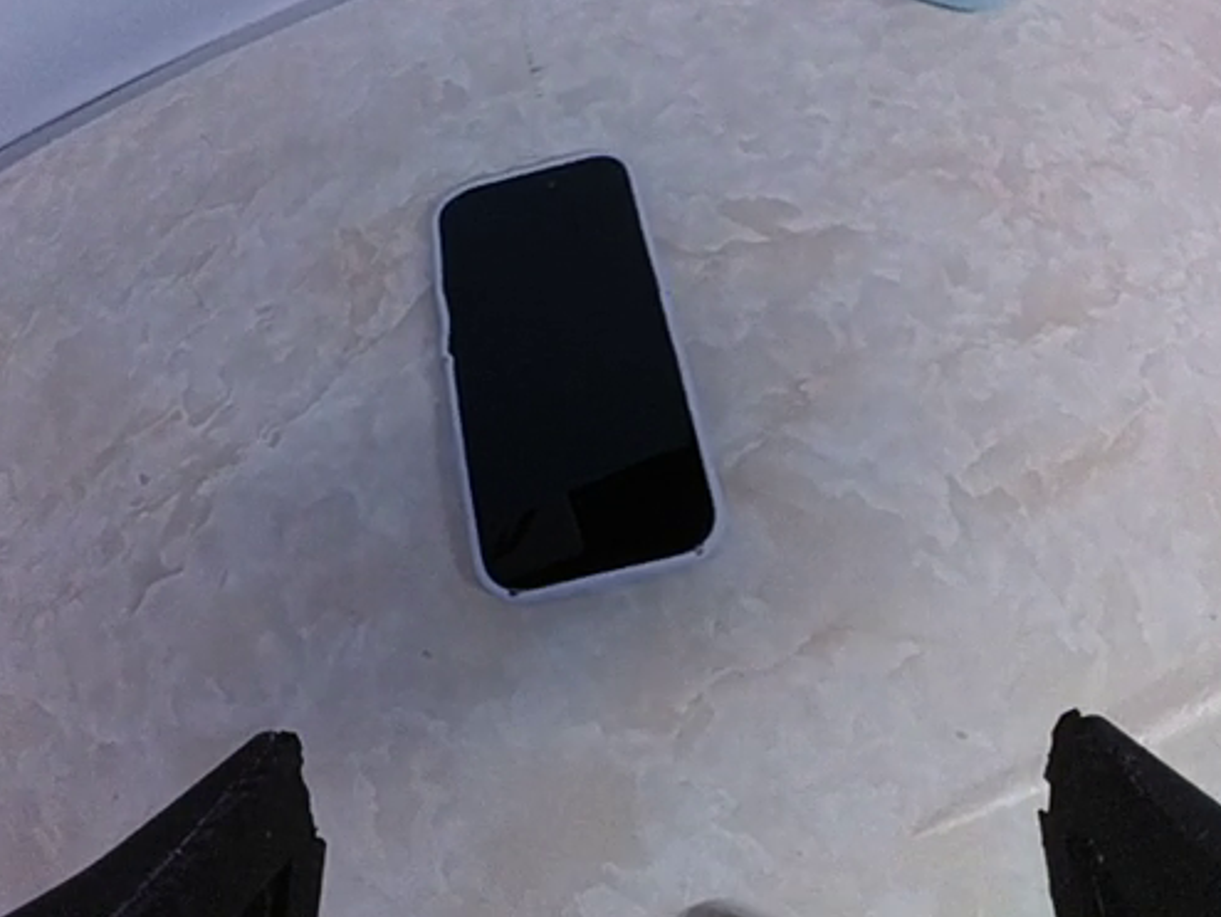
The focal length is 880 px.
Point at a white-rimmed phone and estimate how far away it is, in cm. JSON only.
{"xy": [574, 376], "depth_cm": 26.9}
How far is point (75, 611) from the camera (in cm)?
26.0
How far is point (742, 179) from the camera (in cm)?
31.2
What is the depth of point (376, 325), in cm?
30.0
